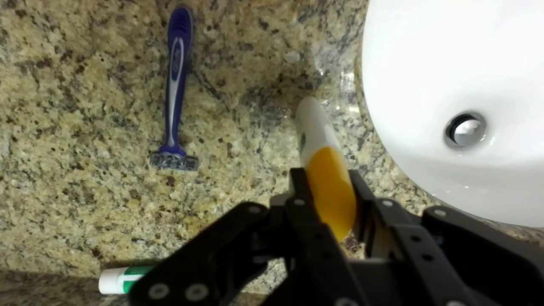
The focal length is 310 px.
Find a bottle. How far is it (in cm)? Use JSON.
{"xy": [316, 129], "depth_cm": 18.9}
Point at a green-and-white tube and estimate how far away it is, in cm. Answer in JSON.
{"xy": [123, 279], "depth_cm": 29.9}
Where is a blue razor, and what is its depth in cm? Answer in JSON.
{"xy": [175, 89], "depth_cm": 22.6}
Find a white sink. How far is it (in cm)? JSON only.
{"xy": [407, 63], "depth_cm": 24.1}
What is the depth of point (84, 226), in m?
0.300
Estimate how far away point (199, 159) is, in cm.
27.1
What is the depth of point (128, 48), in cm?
23.3
